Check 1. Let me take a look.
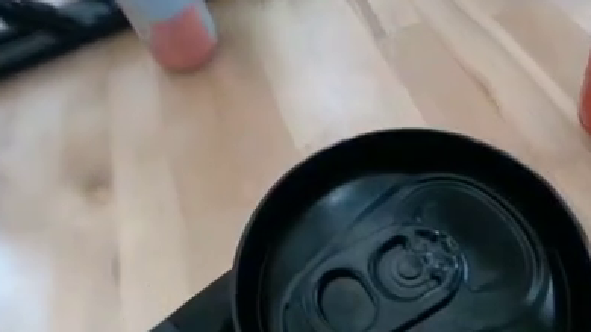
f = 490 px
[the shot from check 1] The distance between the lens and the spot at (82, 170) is 42 centimetres.
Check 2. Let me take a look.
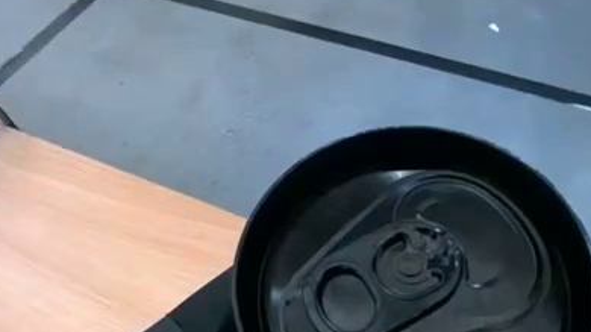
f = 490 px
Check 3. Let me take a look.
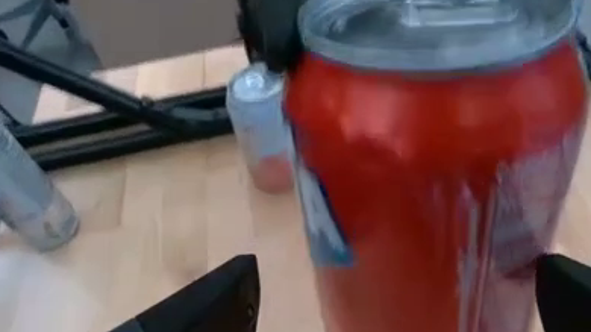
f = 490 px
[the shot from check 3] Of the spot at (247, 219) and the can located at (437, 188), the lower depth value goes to the can located at (437, 188).
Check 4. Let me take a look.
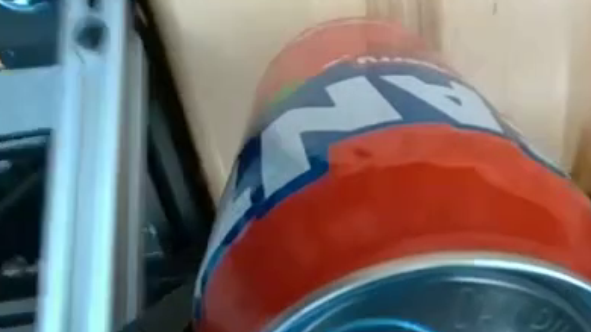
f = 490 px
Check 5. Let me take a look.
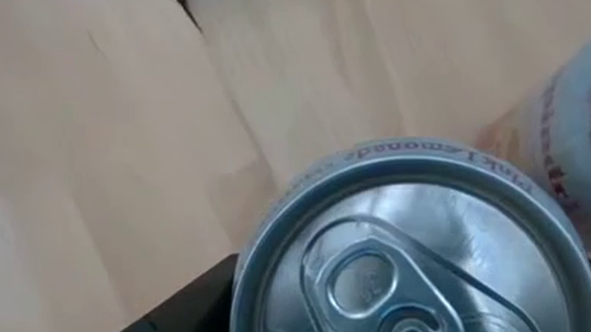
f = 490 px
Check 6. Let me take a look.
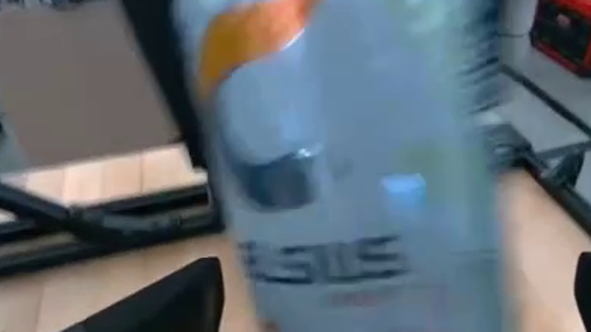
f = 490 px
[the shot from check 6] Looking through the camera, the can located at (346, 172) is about 8 centimetres away.
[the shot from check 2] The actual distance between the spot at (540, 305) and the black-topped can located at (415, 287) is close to 2 centimetres.
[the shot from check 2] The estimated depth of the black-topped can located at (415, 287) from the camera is 7 centimetres.
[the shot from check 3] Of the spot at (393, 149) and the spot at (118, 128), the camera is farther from the spot at (118, 128).
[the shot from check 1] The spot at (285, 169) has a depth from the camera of 36 centimetres.
